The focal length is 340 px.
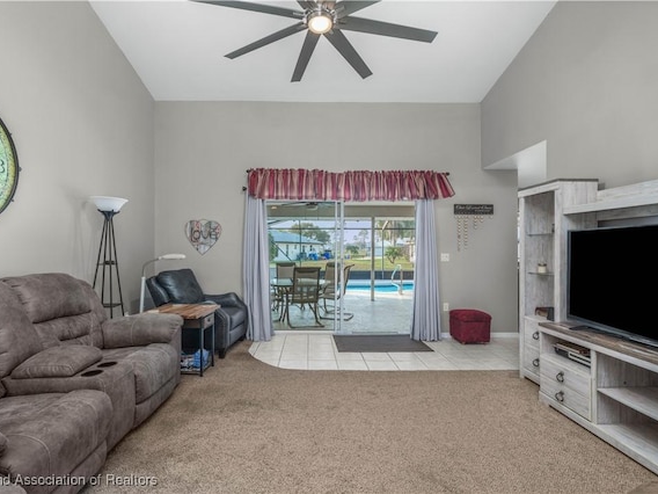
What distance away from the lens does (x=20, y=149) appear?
2477mm

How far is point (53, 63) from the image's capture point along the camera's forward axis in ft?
9.24

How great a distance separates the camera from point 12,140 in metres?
2.36

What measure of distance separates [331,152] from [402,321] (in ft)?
10.4

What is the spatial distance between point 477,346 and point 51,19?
575 cm

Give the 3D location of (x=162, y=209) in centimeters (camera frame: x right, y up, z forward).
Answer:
(-247, 56, 497)

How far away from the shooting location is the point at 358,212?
8.39 meters

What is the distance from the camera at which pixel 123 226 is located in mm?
3963

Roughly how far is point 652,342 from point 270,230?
4281mm

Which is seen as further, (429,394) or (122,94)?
(122,94)

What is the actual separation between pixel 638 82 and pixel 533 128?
1.30 meters

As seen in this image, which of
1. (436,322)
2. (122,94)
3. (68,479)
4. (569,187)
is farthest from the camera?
(436,322)

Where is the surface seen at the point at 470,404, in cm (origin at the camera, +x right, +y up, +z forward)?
(118, -131, 289)

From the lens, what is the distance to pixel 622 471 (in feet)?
6.70

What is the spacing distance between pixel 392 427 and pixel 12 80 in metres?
3.73

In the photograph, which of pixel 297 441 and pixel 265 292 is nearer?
pixel 297 441

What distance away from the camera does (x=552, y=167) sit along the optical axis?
12.2ft

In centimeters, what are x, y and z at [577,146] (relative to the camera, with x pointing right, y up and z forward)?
(237, 96, 335)

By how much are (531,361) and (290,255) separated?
335cm

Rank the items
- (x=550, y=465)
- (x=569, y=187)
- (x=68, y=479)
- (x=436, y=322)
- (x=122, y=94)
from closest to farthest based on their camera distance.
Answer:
1. (x=68, y=479)
2. (x=550, y=465)
3. (x=569, y=187)
4. (x=122, y=94)
5. (x=436, y=322)

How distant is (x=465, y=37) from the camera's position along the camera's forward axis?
13.3 ft

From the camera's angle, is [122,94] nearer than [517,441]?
No

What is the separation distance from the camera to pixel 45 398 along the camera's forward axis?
5.84 feet
